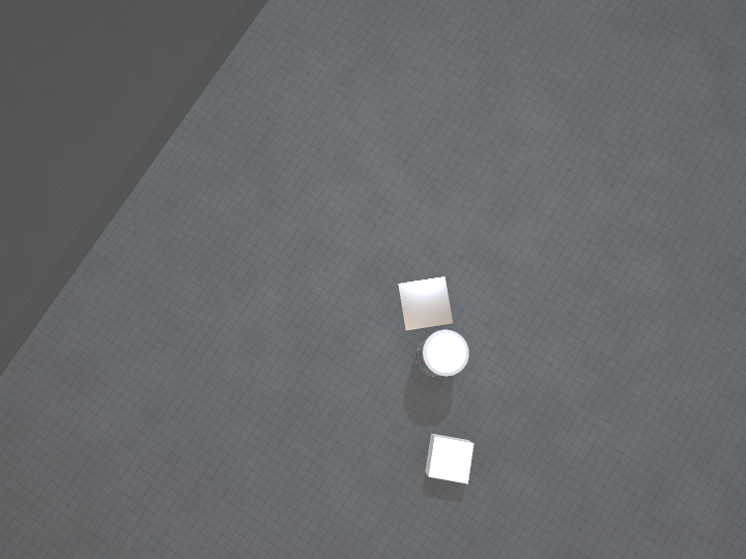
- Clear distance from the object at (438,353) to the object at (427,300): 0.014 m
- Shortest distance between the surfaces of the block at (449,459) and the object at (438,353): 0.074 m
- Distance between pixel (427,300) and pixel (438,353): 0.151 m
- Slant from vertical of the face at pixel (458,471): 90 deg
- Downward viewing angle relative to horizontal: 81 deg
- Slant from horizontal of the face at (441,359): 0 deg
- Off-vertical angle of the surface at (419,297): 90 deg
